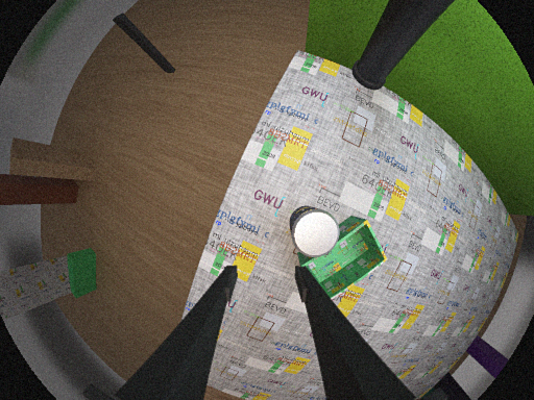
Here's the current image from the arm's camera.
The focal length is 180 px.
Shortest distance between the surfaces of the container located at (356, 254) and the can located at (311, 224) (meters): 0.010
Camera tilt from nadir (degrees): 6
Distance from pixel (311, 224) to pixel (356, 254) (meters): 0.186
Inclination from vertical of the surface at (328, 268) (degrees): 90
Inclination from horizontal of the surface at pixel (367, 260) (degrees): 90
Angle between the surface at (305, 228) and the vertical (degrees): 90
